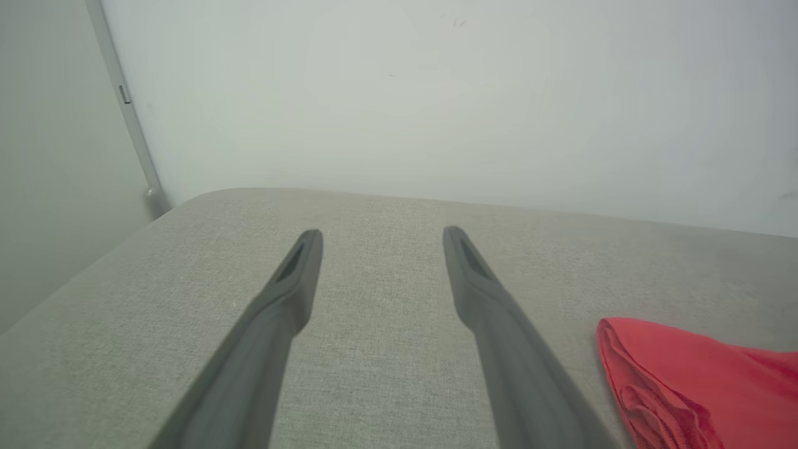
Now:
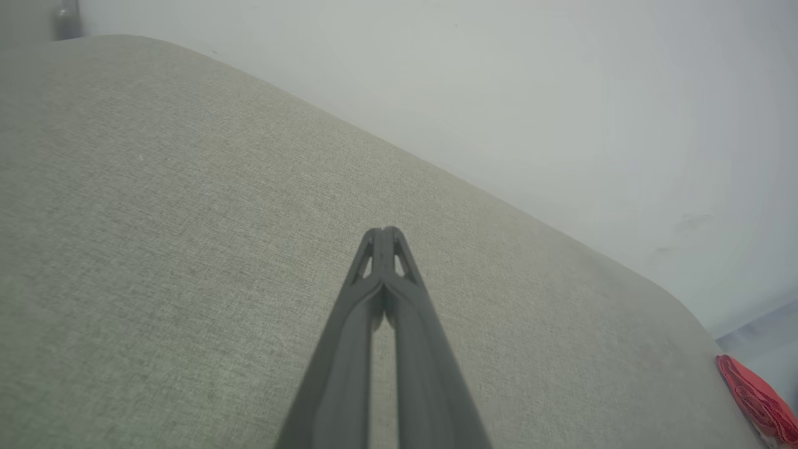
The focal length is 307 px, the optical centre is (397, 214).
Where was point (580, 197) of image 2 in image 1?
[659, 175]
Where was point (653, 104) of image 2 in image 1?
[695, 53]
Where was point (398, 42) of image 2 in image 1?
[412, 109]
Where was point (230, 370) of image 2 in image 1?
out of view
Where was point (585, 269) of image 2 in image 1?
[700, 258]
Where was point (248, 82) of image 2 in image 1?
[300, 198]
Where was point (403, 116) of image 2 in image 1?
[441, 169]
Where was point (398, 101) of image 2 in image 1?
[431, 157]
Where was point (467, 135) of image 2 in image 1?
[509, 161]
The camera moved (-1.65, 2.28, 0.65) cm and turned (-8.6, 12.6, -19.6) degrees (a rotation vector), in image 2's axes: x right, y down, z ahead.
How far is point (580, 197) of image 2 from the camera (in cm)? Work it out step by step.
In image 1: (659, 175)
Lens distortion: too large to triangulate
Estimated depth ≈ 69.9 cm
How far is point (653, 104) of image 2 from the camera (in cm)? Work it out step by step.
In image 1: (695, 53)
Lens distortion: too large to triangulate
Estimated depth ≈ 56.9 cm
